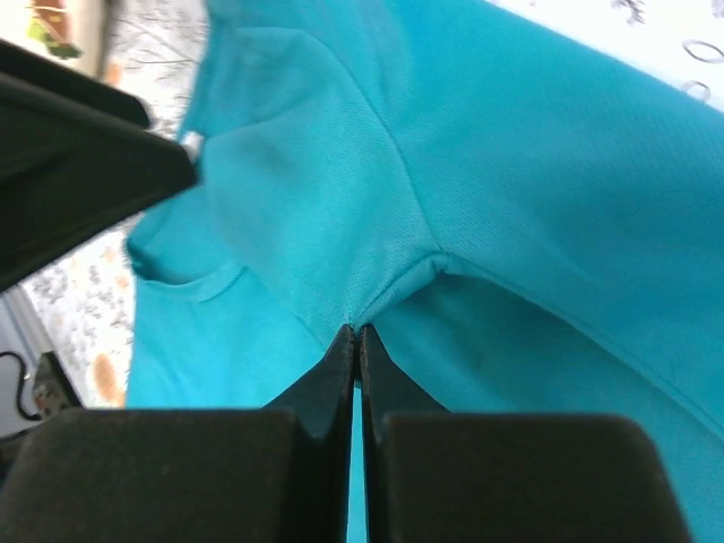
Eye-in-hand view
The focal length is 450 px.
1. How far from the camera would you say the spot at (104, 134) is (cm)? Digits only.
11.6
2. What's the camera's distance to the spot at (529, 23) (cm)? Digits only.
15.1
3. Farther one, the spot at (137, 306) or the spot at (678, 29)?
spot at (137, 306)
